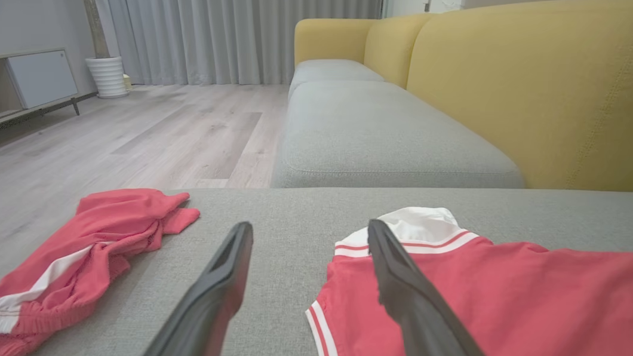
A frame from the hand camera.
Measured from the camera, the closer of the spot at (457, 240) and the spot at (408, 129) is the spot at (457, 240).
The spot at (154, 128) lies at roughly 79.4in from the camera.
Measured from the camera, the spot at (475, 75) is 37.5in away.
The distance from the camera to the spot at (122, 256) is 11.3in.
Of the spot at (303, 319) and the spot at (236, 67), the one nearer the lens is the spot at (303, 319).
